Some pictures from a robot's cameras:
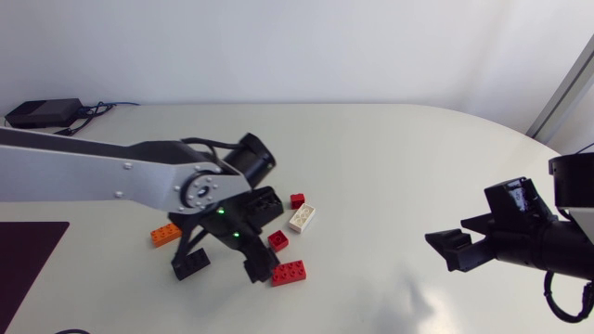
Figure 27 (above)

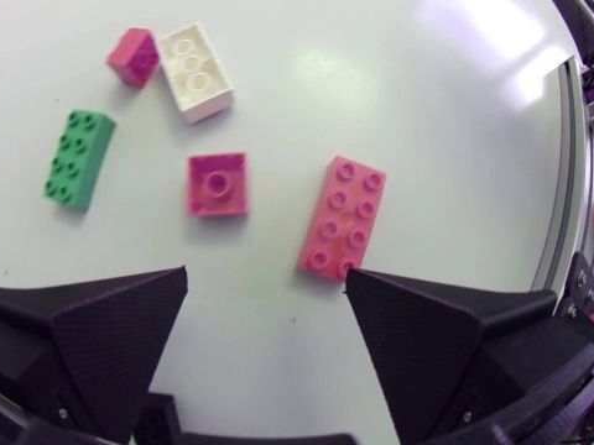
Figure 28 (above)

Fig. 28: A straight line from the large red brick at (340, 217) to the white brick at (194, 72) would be 0.12m long.
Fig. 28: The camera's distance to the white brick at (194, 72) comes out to 0.14m.
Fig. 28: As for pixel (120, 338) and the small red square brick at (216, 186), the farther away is the small red square brick at (216, 186).
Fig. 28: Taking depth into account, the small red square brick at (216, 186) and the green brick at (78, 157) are 0.09m apart.
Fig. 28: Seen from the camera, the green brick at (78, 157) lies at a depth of 0.13m.
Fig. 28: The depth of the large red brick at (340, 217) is 0.14m.
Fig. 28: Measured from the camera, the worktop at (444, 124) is 0.18m away.
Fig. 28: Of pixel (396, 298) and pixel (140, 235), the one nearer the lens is pixel (396, 298).
